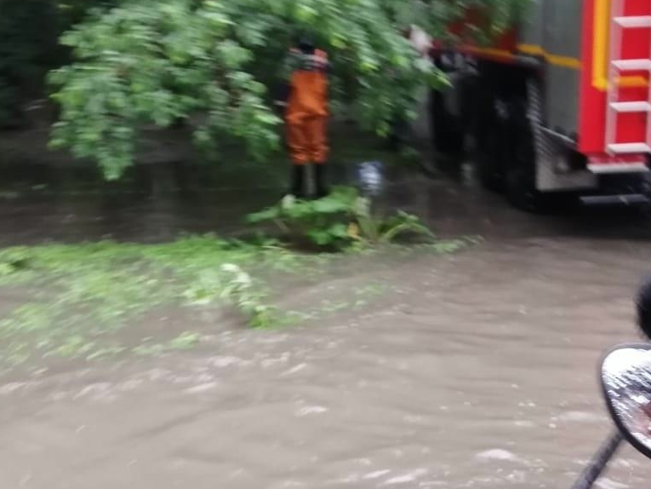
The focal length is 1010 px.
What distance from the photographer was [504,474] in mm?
4283

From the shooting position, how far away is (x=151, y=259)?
23.4 feet

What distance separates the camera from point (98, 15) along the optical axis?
681 centimetres

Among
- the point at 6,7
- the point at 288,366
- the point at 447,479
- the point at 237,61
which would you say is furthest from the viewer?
the point at 6,7

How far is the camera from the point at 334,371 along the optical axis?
17.3ft

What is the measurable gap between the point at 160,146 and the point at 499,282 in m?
6.07

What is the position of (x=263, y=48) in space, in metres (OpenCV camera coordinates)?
(-0.46, -1.45, 7.38)

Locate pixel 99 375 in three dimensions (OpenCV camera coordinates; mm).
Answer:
(-1158, 668, 5158)

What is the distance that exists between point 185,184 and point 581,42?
4502 millimetres

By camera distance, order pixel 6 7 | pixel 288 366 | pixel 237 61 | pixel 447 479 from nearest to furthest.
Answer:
pixel 447 479 → pixel 288 366 → pixel 237 61 → pixel 6 7

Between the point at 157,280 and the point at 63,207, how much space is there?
274 cm

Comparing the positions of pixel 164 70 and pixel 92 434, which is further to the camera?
pixel 164 70

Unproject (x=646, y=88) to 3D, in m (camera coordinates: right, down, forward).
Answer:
(2.12, -1.04, 6.72)

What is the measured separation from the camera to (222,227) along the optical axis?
27.1 feet

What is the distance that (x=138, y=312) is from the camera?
6.04 m

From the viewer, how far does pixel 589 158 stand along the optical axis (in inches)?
274

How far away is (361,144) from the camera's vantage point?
12124mm

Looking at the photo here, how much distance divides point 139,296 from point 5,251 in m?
1.64

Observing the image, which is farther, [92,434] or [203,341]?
[203,341]

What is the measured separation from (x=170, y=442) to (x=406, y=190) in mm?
5597

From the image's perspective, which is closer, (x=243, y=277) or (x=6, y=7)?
(x=243, y=277)

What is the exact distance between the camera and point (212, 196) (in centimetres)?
945

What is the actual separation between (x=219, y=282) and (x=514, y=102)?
3.32 m
